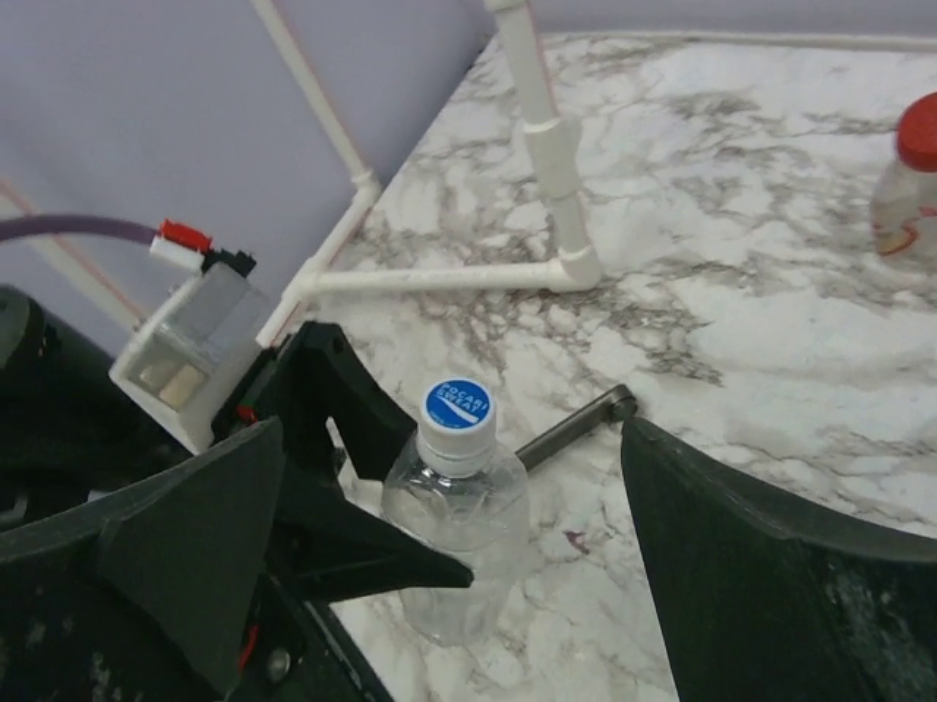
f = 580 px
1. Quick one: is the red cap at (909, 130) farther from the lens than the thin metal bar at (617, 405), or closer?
closer
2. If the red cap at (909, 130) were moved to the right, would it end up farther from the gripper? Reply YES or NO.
YES
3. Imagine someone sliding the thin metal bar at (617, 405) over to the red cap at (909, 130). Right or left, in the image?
right
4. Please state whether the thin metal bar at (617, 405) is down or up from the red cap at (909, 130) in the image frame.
down
